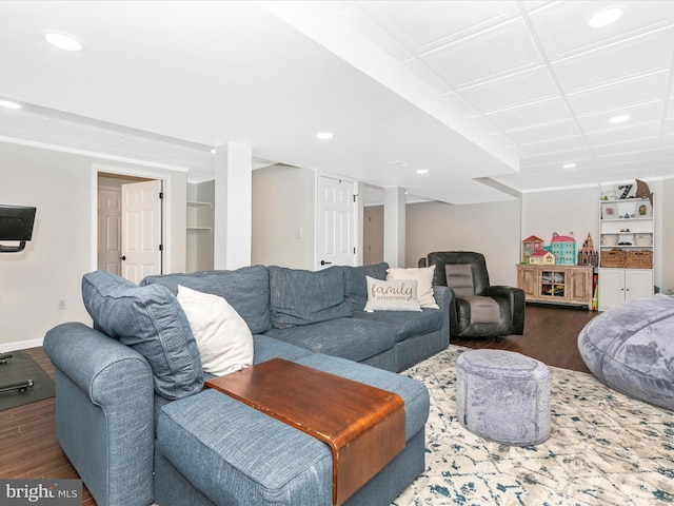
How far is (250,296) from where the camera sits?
261 centimetres

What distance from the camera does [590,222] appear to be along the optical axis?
22.2ft

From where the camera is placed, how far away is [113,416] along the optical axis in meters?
1.36

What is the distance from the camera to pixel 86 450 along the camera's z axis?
1540 mm

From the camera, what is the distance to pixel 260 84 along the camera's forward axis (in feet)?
7.31

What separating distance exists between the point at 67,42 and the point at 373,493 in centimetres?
254

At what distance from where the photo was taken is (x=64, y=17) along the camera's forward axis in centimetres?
159

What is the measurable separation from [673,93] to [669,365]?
7.02 feet

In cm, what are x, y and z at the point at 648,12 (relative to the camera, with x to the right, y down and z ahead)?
(165, -127, 187)

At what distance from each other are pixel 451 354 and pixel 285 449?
2.88 meters

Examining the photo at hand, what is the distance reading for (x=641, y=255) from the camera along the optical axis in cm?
614

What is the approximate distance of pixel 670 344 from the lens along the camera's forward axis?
243 centimetres

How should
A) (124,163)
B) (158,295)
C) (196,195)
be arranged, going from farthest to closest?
(196,195) > (124,163) > (158,295)

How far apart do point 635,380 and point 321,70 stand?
2983mm

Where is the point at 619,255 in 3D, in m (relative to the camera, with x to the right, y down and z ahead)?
(5.07, 0.05, 6.35)

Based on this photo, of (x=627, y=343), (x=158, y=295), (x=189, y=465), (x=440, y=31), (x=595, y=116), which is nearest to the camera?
(x=189, y=465)

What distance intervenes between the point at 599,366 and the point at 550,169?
3.68m

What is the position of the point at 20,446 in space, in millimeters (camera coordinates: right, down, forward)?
(-1774, 1083, 1985)

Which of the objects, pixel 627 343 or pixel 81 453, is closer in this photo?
pixel 81 453

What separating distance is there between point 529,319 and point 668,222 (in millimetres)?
3070

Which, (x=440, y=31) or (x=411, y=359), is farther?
(x=411, y=359)

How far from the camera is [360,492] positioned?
133 centimetres

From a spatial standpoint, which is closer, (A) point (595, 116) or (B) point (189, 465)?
(B) point (189, 465)
